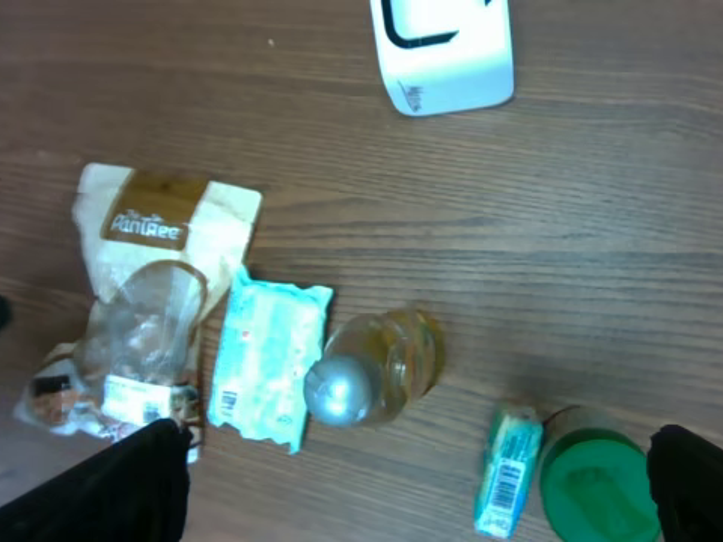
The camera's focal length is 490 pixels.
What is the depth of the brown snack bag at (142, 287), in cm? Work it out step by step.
Physical size ≈ 21.3 cm
Opposite edges: (104, 435), (172, 175)
Apparent size = √((172 − 104)² + (435 − 175)²) = 269 px
Distance = focal length × physical size / apparent size = 490 × 21.3 / 269 = 38.8 cm
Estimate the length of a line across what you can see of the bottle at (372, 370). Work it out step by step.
Physical size ≈ 5.7 cm
Opposite edges: (366, 315), (379, 422)
Apparent size = √((379 − 366)² + (422 − 315)²) = 108 px
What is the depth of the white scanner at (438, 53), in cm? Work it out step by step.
Physical size ≈ 8.6 cm
Opposite edges: (380, 59), (511, 47)
Apparent size = √((511 − 380)² + (59 − 47)²) = 132 px
Distance = focal length × physical size / apparent size = 490 × 8.6 / 132 = 31.9 cm
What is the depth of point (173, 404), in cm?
37.1
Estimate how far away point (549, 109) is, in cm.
36.5
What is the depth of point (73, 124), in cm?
44.1
